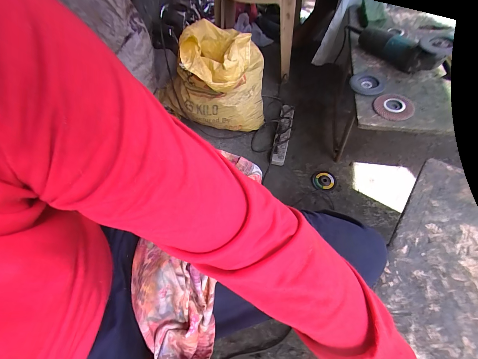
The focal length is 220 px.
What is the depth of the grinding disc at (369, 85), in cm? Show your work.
Endpoints: (349, 80), (384, 88)
True size ~ 10.1 cm
Apparent size = sqrt((384 - 349)**2 + (88 - 80)**2) = 36 px
Depth = focal length * true size / apparent size = 220 * 10.1 / 36 = 61.7 cm
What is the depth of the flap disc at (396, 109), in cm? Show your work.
Endpoints: (372, 105), (414, 109)
True size ~ 11.0 cm
Apparent size = sqrt((414 - 372)**2 + (109 - 105)**2) = 42 px
Depth = focal length * true size / apparent size = 220 * 11.0 / 42 = 57.6 cm
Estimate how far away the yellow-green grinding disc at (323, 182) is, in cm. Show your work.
Endpoints: (311, 180), (336, 180)
True size ~ 10.5 cm
Apparent size = 336 - 311 = 25 px
Depth = focal length * true size / apparent size = 220 * 10.5 / 25 = 92.4 cm
